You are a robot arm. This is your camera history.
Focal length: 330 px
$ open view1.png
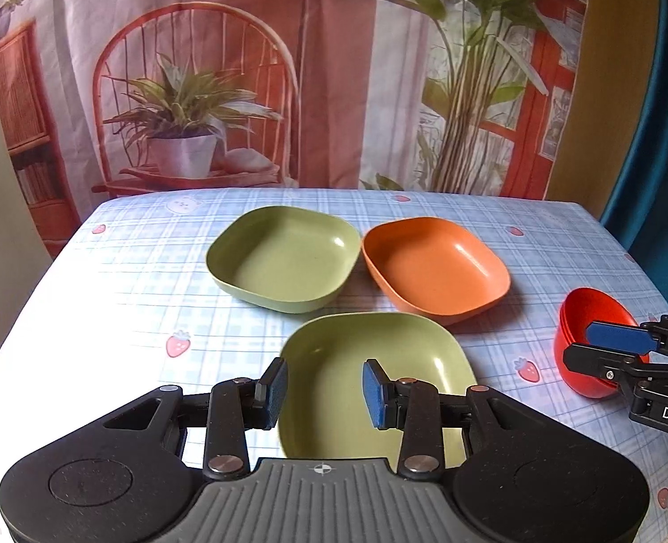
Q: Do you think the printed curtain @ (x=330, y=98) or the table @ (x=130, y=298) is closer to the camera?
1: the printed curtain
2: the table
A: 2
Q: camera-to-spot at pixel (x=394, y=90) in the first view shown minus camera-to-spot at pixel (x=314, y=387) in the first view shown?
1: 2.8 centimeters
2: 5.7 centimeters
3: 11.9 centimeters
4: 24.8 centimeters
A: 4
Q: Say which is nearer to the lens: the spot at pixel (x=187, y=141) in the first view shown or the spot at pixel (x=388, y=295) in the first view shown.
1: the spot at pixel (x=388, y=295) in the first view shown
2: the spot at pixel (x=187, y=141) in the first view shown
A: 1
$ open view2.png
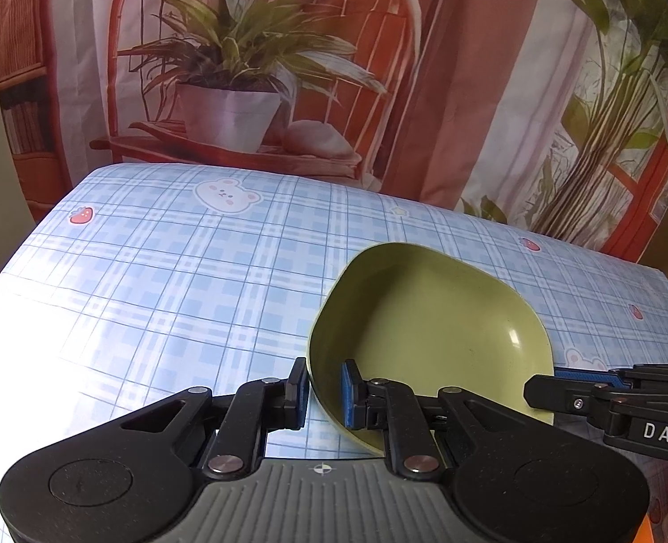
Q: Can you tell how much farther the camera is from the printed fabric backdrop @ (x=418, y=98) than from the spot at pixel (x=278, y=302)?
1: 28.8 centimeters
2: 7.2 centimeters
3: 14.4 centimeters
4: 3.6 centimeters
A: 3
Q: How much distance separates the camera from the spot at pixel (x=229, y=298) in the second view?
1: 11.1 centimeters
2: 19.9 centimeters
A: 2
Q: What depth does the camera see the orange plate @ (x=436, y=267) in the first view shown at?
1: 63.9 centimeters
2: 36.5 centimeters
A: 2
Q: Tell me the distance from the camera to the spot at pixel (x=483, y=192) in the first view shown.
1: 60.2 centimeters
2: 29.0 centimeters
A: 1
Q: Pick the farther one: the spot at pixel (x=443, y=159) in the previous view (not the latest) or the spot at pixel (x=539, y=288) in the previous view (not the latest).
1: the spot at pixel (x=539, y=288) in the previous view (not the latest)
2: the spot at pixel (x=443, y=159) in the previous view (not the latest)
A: 2
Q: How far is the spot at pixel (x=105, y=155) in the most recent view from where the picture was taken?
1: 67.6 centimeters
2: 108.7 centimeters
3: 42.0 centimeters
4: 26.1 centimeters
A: 3
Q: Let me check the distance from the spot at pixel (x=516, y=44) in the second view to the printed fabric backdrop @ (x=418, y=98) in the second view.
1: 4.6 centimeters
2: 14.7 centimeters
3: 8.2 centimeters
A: 2
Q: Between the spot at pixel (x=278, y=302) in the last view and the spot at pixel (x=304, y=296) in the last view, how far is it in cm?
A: 1.7 centimeters
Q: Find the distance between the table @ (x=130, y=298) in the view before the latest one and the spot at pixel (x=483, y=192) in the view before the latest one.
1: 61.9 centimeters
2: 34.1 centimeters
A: 1
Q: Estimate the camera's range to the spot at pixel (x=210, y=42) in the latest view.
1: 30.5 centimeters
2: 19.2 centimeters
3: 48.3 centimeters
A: 1
